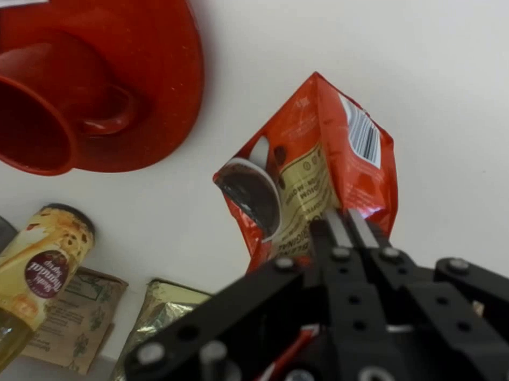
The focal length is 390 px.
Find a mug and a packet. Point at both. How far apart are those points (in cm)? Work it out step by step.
Mug: pixel (45, 98), depth ≈ 26.6 cm
Packet: pixel (313, 164), depth ≈ 17.5 cm
Difference in the image plane ≈ 17.8 cm
Depth difference = 26.6 − 17.5 = 9.1 cm
Straight-line distance = √(difference in the image plane² + depth difference²) = √(17.8² + 9.1²) = 20.0 cm
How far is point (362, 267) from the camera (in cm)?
12.2
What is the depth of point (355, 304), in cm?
9.6
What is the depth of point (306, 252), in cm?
16.7
